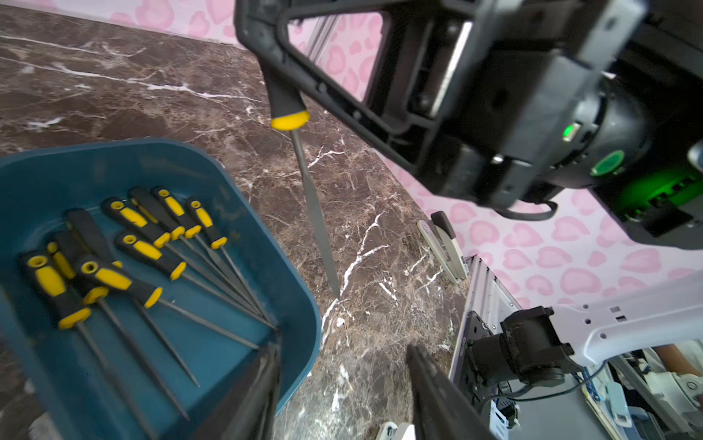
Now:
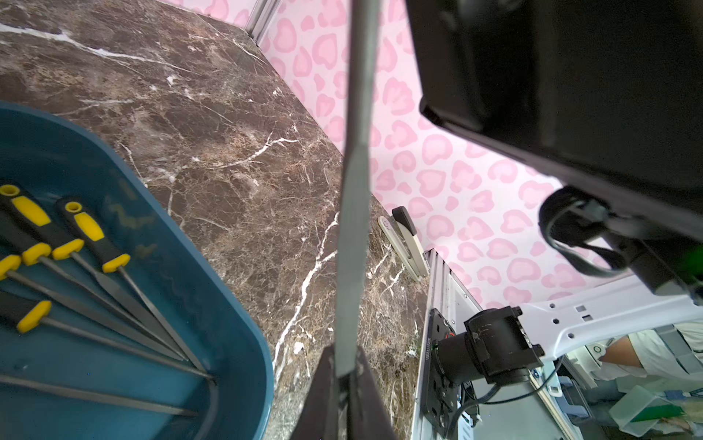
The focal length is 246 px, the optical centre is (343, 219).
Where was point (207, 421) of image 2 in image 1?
[274, 358]
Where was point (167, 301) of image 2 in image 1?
[249, 272]
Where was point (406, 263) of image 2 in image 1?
[444, 266]
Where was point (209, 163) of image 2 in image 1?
[275, 173]
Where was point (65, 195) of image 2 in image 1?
[190, 197]
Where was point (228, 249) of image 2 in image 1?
[288, 240]
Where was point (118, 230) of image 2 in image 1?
[220, 221]
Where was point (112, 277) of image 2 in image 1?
[216, 252]
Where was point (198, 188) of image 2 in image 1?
[267, 193]
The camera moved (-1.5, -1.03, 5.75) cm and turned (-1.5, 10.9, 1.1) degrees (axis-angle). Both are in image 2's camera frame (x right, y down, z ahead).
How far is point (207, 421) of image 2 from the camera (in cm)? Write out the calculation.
Same point in image 1: (274, 358)
Lens distortion: small, but non-square pixels can throw off triangulation
Estimated depth ≈ 17.8 cm
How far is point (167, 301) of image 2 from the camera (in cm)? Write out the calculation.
Same point in image 1: (249, 272)
Lens distortion: small
Corrected for the turn = (249, 272) rotated by (1.5, -10.9, -1.1) degrees = (192, 273)
Disparity in y = 273 - 301 = -28 px
Pixels from centre = 273 - 219 = 54 px
Depth = (focal length · move down - pixels from centre · move ahead) / disparity = (246 · (-1.03) - 54 · 5.75) / (-28) = (-253.38 - 310.5) / (-28) = -563.88 / (-28) = 20.1 cm
